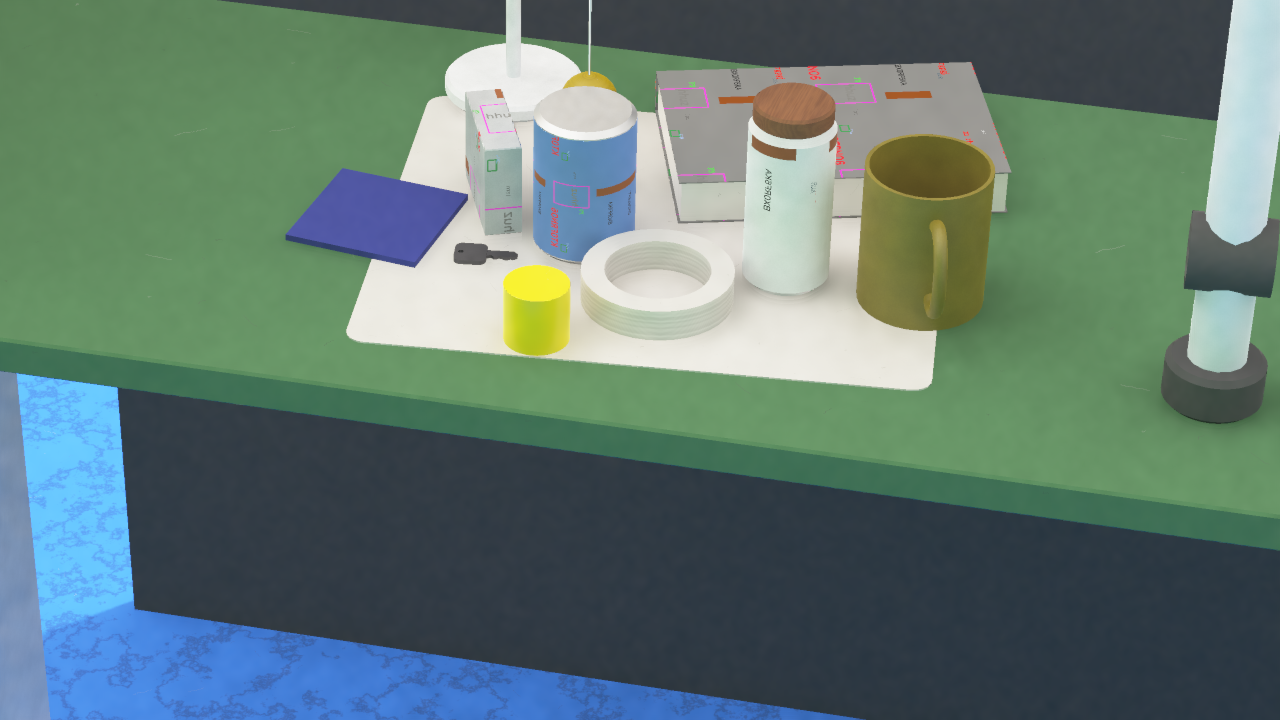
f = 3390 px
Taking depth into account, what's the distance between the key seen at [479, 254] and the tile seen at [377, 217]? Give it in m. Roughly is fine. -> Around 0.1m.
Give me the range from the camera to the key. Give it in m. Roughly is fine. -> Around 2.4m.
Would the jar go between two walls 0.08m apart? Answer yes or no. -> Yes.
